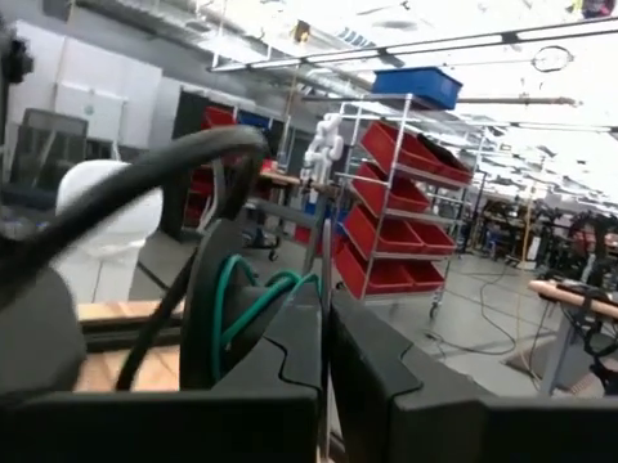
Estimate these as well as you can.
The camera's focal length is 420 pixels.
the spot at pixel (510, 385) depth: 2.74 m
the spot at pixel (90, 55) camera depth: 4.15 m
the spot at pixel (599, 338) distance from viewpoint: 2.17 m
